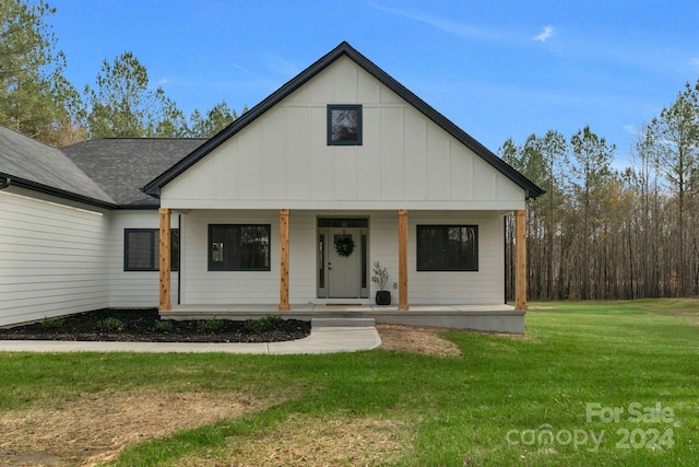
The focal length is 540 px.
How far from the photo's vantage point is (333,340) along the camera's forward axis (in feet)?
33.1

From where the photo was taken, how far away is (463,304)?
45.9ft

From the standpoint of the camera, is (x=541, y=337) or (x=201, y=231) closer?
(x=541, y=337)

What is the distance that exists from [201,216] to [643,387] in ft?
36.5

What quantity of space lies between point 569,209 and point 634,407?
102ft

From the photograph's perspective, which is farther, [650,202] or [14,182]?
[650,202]

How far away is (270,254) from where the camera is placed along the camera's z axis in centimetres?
1446

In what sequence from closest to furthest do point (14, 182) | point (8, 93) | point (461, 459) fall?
point (461, 459) → point (14, 182) → point (8, 93)

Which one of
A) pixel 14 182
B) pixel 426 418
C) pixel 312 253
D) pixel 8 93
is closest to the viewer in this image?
pixel 426 418

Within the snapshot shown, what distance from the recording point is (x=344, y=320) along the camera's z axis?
1200cm

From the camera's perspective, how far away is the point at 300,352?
349 inches

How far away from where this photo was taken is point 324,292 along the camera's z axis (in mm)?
14594

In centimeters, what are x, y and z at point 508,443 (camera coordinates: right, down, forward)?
(136, 179, 460)

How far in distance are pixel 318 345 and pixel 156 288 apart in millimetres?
7547

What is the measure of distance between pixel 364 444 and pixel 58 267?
1127 centimetres

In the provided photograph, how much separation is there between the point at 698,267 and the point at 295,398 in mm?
32539

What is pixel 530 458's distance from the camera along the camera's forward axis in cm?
427

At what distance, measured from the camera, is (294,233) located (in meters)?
14.4

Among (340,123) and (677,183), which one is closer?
(340,123)

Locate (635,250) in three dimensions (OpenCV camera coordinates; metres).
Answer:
(17.31, 1.06, 32.59)

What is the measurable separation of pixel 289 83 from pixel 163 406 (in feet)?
28.4

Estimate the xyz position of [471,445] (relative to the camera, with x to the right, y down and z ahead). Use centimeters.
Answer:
(102, 178, 452)

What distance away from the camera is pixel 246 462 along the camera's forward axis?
4223 millimetres
